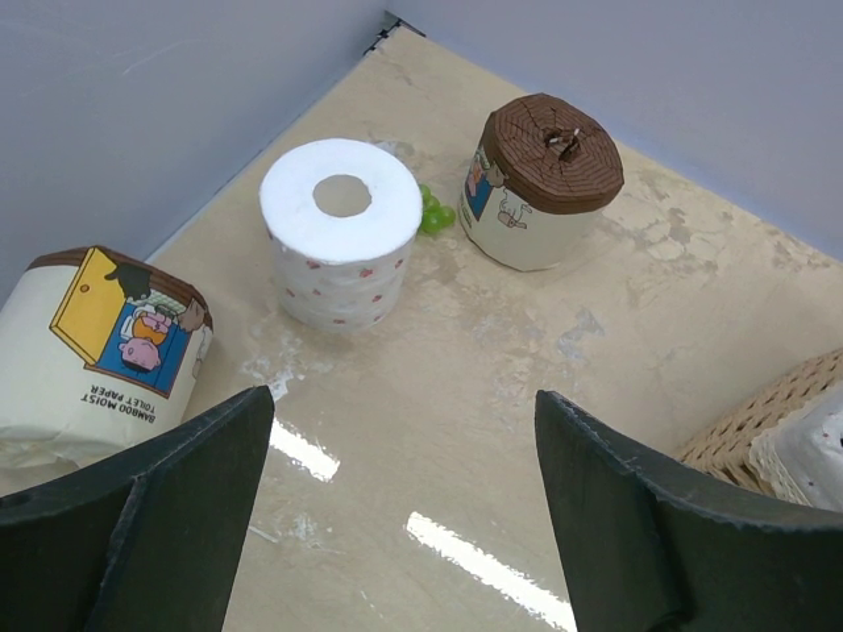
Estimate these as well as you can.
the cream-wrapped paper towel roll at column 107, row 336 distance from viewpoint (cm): 29
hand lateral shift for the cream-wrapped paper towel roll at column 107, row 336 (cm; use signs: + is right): -18
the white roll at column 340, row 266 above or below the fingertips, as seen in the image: above
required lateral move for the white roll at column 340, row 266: left
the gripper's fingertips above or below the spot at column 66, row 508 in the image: above
